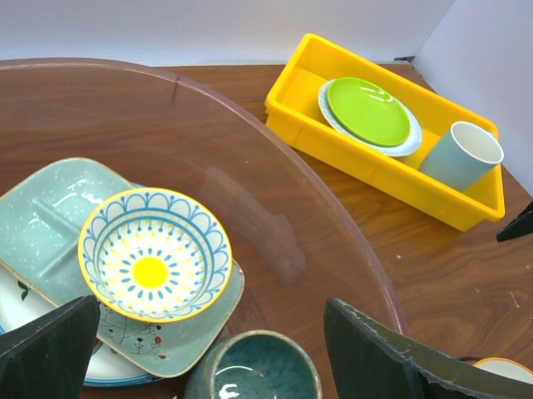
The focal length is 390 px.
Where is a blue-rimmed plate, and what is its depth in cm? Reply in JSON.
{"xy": [15, 304], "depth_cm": 30.4}
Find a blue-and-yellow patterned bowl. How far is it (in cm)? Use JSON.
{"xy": [155, 249], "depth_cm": 35.7}
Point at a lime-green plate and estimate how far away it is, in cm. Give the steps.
Location: (371, 114)
Edge pixels: (331, 87), (406, 137)
Apparent size = √((406 − 331)² + (137 − 87)²) = 90 px
Physical size ≈ 14.6 cm
Depth = focal length × physical size ÷ apparent size = 390 × 14.6 ÷ 90 = 63.3 cm
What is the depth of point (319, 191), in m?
0.322
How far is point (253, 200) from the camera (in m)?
0.385
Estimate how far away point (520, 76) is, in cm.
73.4
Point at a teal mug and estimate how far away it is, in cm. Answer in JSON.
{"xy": [255, 391], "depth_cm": 36.1}
